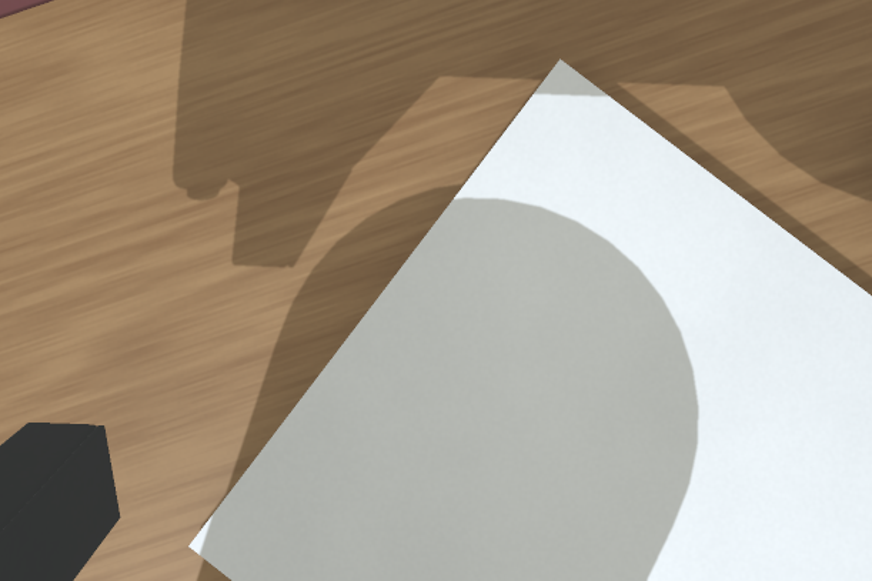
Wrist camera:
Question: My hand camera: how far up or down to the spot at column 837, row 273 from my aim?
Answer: 0.4 inches up

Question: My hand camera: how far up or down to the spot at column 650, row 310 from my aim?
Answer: 0.2 inches up

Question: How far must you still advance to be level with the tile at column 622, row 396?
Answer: 1.3 inches

